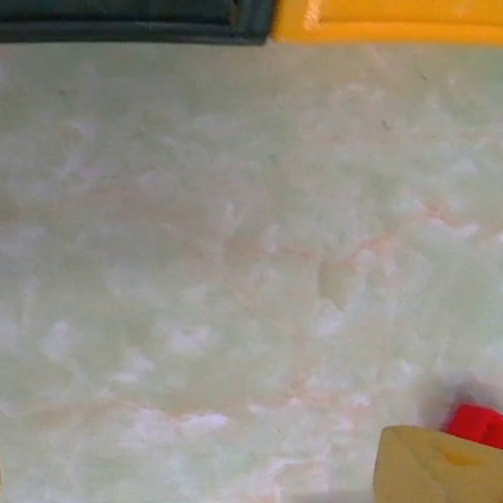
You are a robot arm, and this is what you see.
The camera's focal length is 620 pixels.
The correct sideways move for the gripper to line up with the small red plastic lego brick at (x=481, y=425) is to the right.
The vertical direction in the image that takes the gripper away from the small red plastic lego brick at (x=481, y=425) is up.
